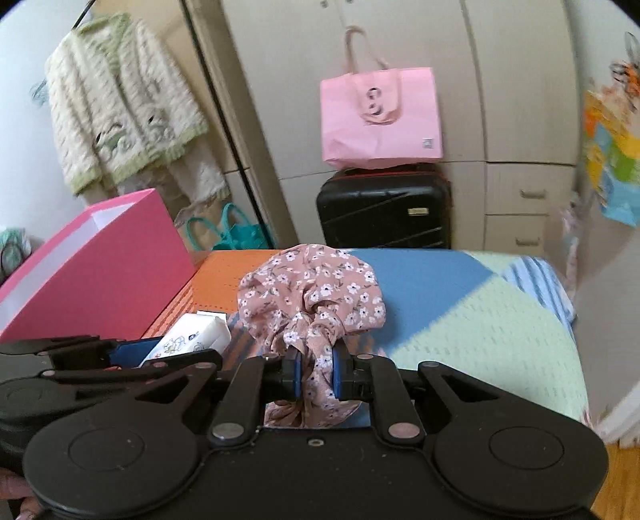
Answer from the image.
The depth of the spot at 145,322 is 267 mm.
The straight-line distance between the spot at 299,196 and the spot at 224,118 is 414 mm.
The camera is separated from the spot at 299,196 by 1032 mm.
